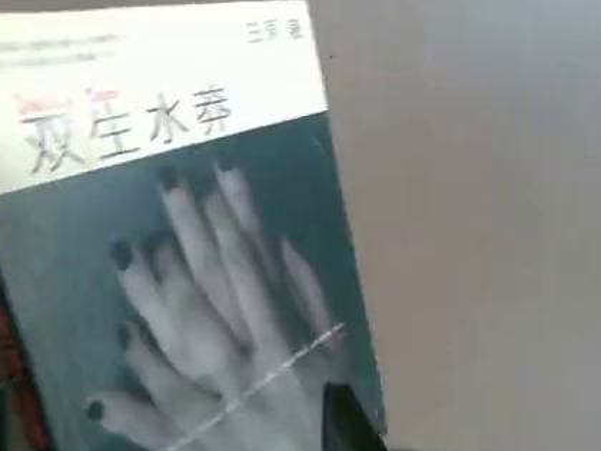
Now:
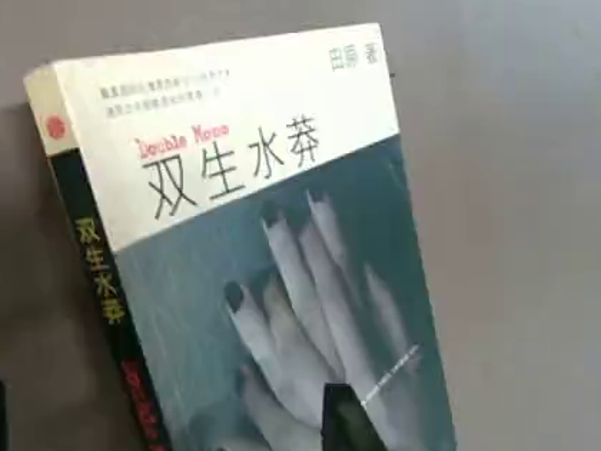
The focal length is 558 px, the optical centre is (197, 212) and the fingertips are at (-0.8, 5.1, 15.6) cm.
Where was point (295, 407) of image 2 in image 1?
[189, 368]
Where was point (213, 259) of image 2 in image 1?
[100, 217]
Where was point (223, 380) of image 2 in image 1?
[105, 334]
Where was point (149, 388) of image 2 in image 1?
[15, 335]
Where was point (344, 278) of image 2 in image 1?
[255, 247]
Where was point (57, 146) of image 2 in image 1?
out of view
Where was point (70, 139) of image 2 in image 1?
out of view
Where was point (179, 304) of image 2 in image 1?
[56, 257]
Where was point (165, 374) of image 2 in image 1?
[35, 322]
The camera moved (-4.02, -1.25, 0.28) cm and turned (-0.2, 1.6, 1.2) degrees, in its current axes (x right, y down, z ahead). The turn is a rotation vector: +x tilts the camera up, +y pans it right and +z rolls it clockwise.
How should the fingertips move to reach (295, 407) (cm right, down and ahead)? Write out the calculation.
In image 1: (189, 368)
Lens distortion: small
Corrected for the turn = (189, 368) rotated by (0.2, -1.6, -1.2) degrees = (177, 366)
Disparity in x = 177 - 295 = -118 px
Pixels from centre = 177 - 197 = -20 px
Depth = (focal length * move right - pixels from centre * move ahead) / disparity = (558 * (-4.02) - (-20) * 0.28) / (-118) = (-2243.16 - (-5.6)) / (-118) = -2237.56 / (-118) = 19.0 cm
Right of the camera = (x - centre x) * depth / focal length = (295 - 197) * 19.0 / 558 = 3.3 cm
Down from the camera = (y - centre y) * depth / focal length = (407 - 212) * 19.0 / 558 = 6.6 cm
Offset = (right, down, depth) - fingertips = (3.3, 6.6, 19.0) - (-0.8, 5.1, 15.6) = (4.1, 1.5, 3.4) cm
Is that point where the fingertips would close? no
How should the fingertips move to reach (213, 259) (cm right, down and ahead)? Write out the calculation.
In image 1: (100, 217)
Lens distortion: small
Corrected for the turn = (100, 217) rotated by (0.2, -1.6, -1.2) degrees = (84, 217)
Disparity in x = 84 - 213 = -129 px
Pixels from centre = 84 - 197 = -113 px
Depth = (focal length * move right - pixels from centre * move ahead) / disparity = (558 * (-4.02) - (-113) * 0.28) / (-129) = (-2243.16 - (-31.64)) / (-129) = -2211.52 / (-129) = 17.1 cm
Right of the camera = (x - centre x) * depth / focal length = (213 - 197) * 17.1 / 558 = 0.5 cm
Down from the camera = (y - centre y) * depth / focal length = (259 - 212) * 17.1 / 558 = 1.4 cm
Offset = (right, down, depth) - fingertips = (0.5, 1.4, 17.1) - (-0.8, 5.1, 15.6) = (1.3, -3.7, 1.5) cm
Is that point where the fingertips would close? no
